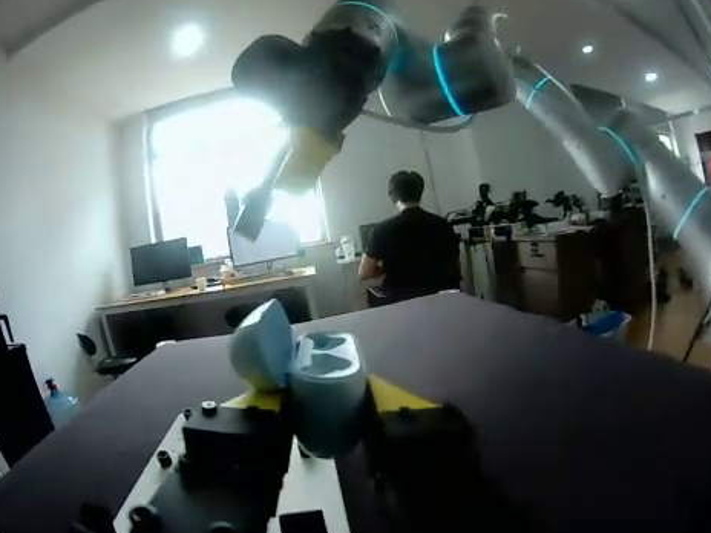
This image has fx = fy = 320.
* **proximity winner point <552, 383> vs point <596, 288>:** point <552, 383>
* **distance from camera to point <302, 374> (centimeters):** 10
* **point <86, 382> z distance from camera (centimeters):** 155
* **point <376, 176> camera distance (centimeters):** 272
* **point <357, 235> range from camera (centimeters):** 271
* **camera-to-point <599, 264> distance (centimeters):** 141
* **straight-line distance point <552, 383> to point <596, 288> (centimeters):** 165
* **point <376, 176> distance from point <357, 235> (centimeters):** 54
